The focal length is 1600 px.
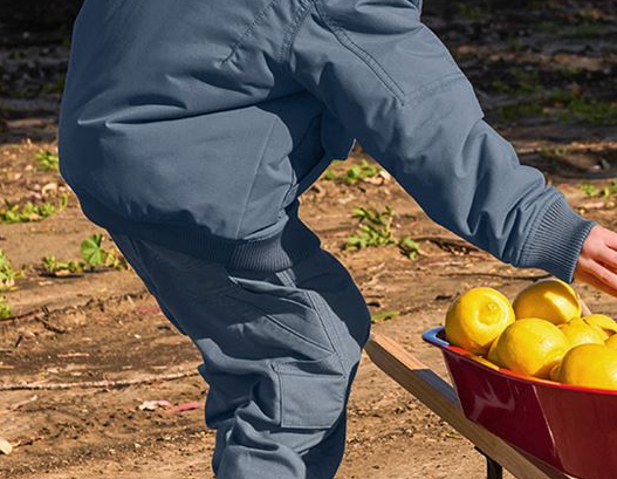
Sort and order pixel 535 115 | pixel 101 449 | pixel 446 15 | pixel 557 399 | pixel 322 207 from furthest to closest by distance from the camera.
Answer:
pixel 446 15 → pixel 535 115 → pixel 322 207 → pixel 101 449 → pixel 557 399

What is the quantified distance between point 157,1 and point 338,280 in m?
0.77

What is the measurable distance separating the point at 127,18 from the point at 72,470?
2033 mm

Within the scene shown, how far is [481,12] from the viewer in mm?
18816

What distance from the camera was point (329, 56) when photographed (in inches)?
130

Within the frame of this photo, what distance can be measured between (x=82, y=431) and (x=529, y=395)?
2.44 metres

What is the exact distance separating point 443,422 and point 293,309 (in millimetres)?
1973

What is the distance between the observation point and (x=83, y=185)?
3579 mm

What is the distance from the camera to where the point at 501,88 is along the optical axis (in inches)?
513

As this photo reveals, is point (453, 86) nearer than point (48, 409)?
Yes

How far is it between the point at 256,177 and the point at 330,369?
0.53 metres

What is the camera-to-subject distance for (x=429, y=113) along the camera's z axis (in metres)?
3.25

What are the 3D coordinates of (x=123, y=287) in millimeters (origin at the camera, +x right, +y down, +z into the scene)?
(-851, 220, 7384)

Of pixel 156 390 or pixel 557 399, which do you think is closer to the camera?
pixel 557 399

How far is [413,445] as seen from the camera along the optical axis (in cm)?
520

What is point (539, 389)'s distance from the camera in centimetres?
331

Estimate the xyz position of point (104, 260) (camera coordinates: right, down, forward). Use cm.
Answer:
(-98, 10, 773)

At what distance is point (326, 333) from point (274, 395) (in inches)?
7.3

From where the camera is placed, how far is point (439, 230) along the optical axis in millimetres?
8271

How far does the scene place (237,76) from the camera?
340cm

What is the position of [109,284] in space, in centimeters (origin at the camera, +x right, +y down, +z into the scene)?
(-93, 21, 746)

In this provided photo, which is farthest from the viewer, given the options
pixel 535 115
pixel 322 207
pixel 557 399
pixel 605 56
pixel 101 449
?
pixel 605 56

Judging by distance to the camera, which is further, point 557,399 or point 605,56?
point 605,56
